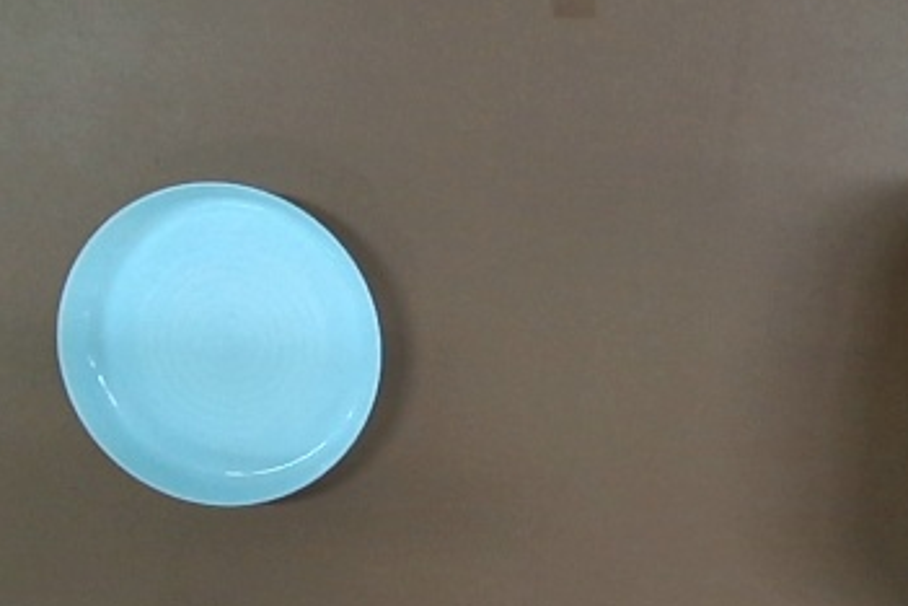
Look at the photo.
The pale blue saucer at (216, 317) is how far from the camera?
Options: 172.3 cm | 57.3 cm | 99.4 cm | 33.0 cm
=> 57.3 cm
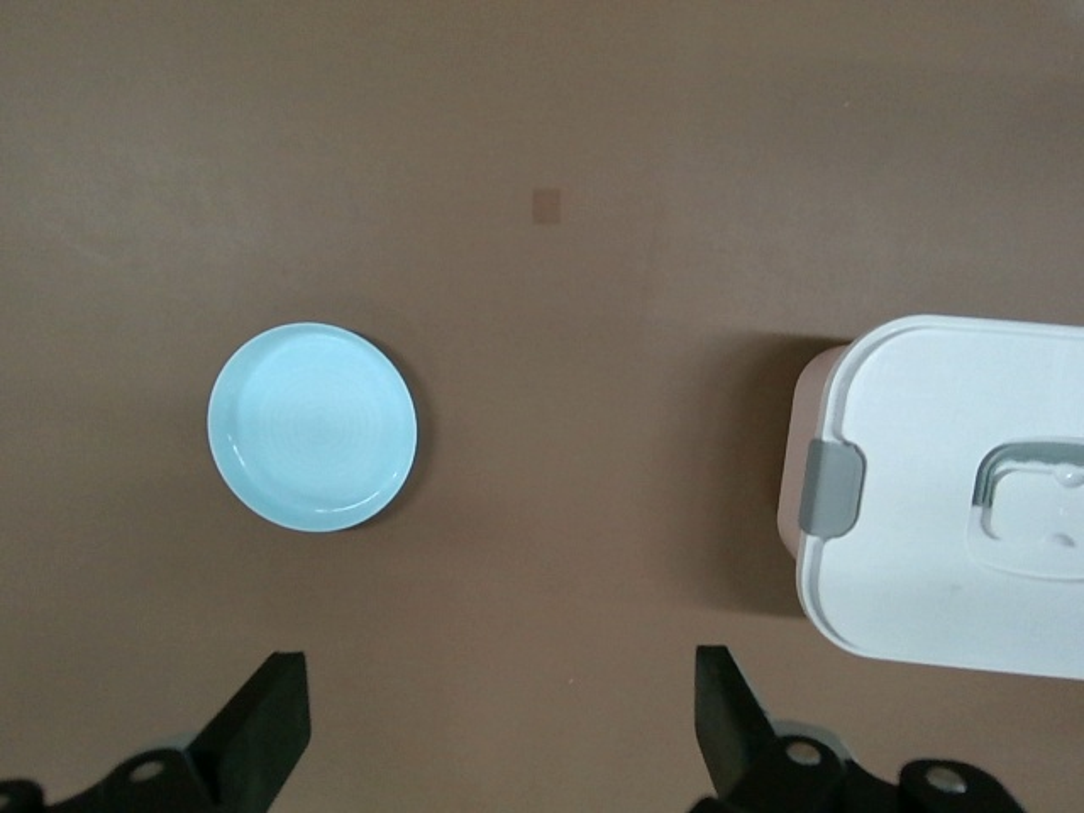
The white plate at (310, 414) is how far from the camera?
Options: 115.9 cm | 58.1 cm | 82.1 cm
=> 58.1 cm
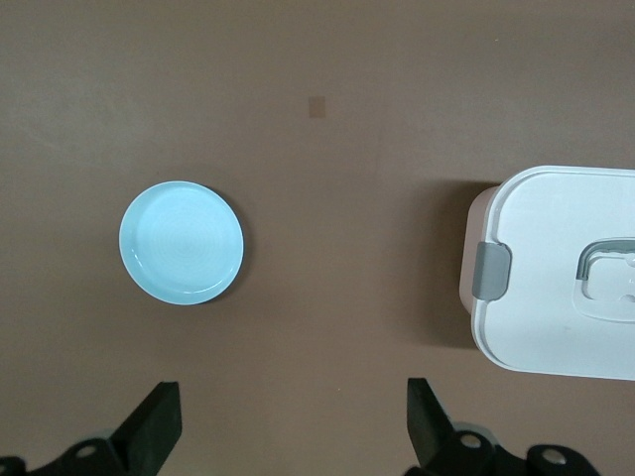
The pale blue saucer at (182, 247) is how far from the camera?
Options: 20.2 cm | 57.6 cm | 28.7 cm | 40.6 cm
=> 57.6 cm
